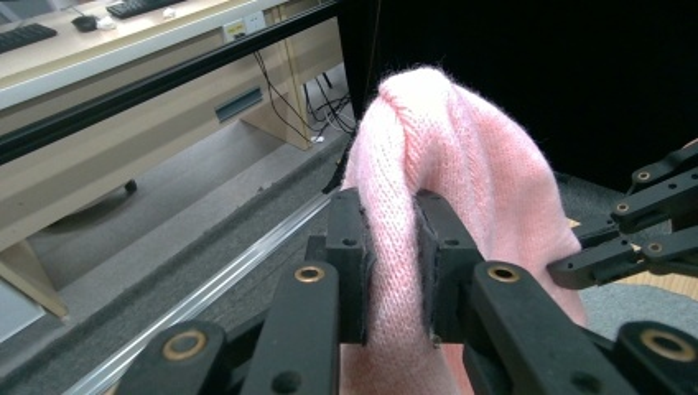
Give me the range from the camera to the knit seen at [428, 165]. Report lengths in centimetres. Roughly is fine. Leave out the unit. Answer: 11
